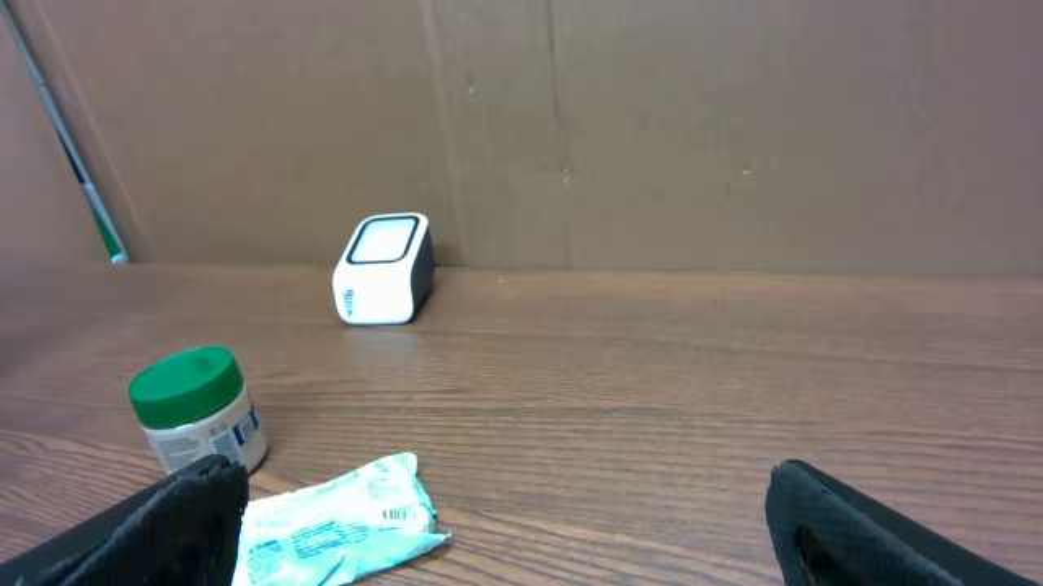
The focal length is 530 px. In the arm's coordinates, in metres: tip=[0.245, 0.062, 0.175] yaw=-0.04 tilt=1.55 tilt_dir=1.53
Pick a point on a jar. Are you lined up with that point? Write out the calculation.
Jar: at (189, 399)
Spot straight below the gripper: below the picture
Gap right in the picture ≈ -0.226 m
Gap up in the picture ≈ 0.203 m
Picture right, in the arm's axes = (cos(yaw), sin(yaw)) = (cos(-0.04), sin(-0.04)) = (0.999, -0.040)
Picture up, in the arm's axes = (-sin(yaw), cos(yaw)) = (0.040, 0.999)
Move = gap right · picture right + gap up · picture up = -0.226 · (0.999, -0.040) + 0.203 · (0.040, 0.999) = (-0.218, 0.212) m
Target = tip + move = (0.245, 0.062) + (-0.218, 0.212) = (0.027, 0.274) m
Distance to move = √((-0.218)² + 0.212²) = 0.304 m
Lined up (within 0.02 m)? 0.304 ≥ 0.02, so no
